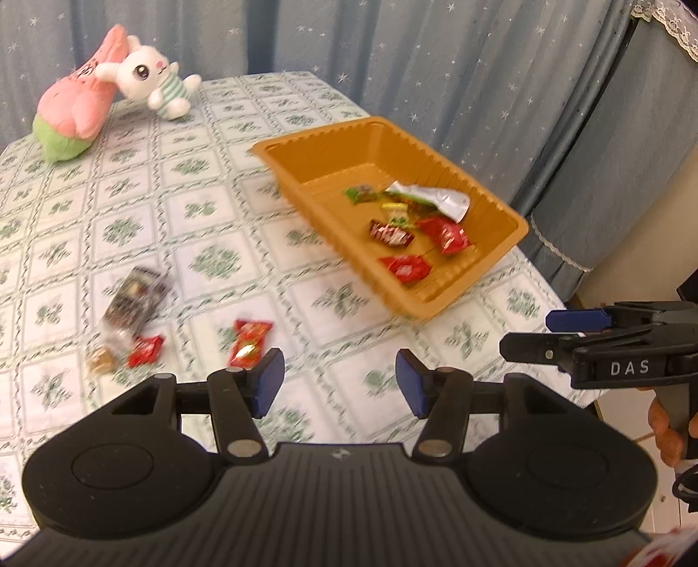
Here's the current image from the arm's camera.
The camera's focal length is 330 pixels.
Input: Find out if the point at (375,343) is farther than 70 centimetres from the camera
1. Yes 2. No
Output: 2
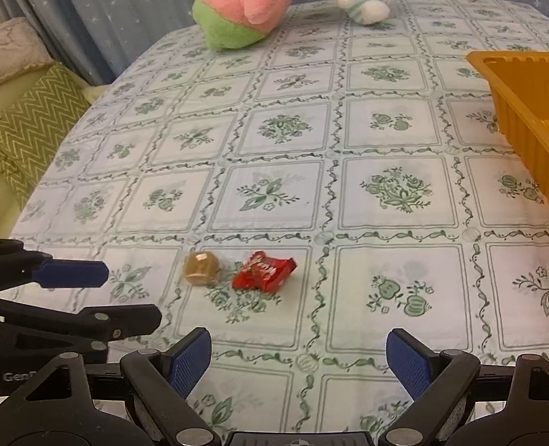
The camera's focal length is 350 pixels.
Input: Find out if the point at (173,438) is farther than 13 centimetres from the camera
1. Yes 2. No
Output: 2
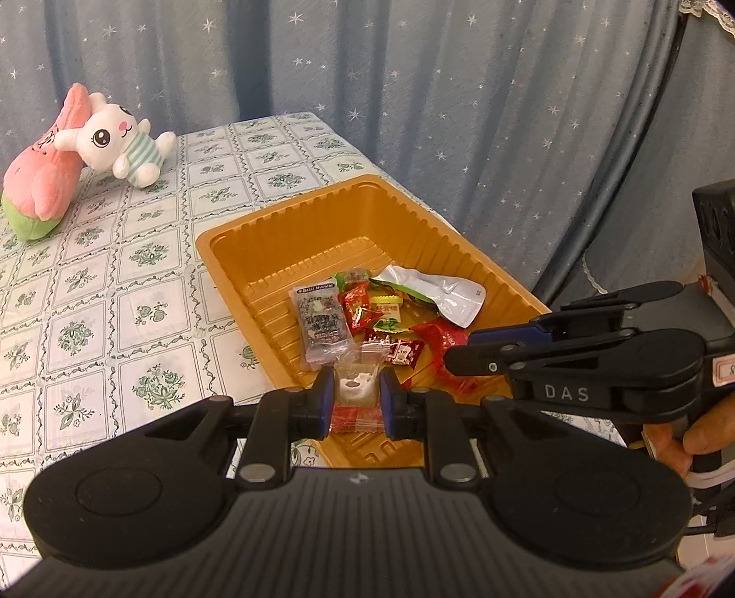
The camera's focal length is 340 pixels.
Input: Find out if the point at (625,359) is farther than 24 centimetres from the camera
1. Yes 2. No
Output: 2
